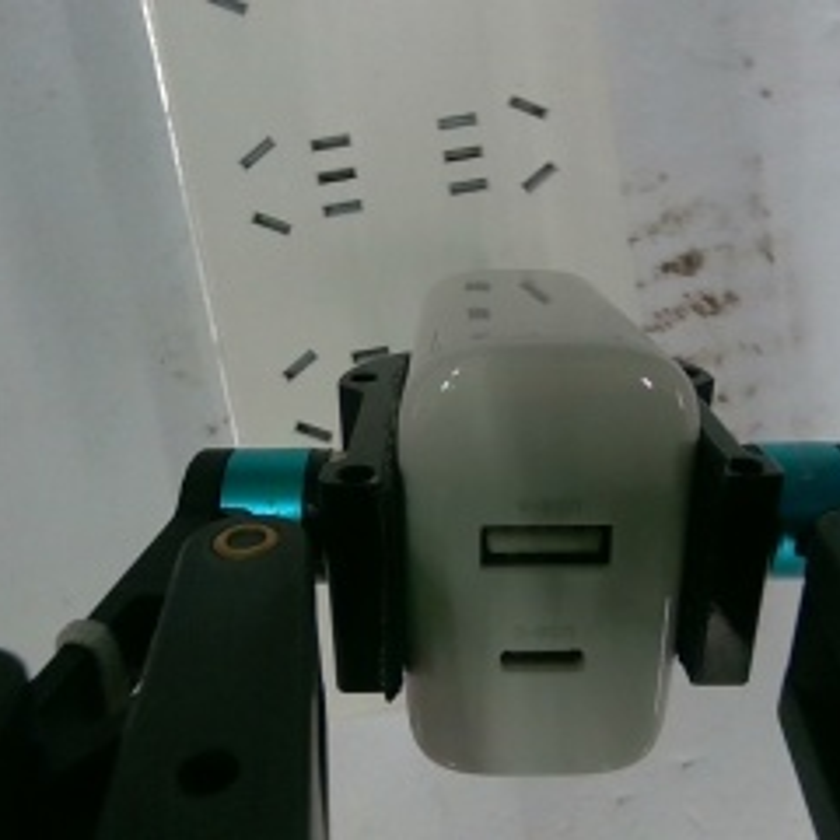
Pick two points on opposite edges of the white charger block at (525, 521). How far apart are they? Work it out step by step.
True size ≈ 3.1 cm
Edges: (407, 521), (684, 521)
Size in the image = 684 - 407 = 277 px
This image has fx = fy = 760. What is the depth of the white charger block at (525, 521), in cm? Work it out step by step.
Distance = focal length × true size / size in the image = 760 × 3.1 / 277 = 8.5 cm
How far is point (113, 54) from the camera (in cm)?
16.9
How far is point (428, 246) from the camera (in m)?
0.151
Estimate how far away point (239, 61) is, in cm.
14.5
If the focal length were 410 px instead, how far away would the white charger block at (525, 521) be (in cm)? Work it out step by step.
Distance = focal length × true size / size in the image = 410 × 3.1 / 277 = 4.6 cm
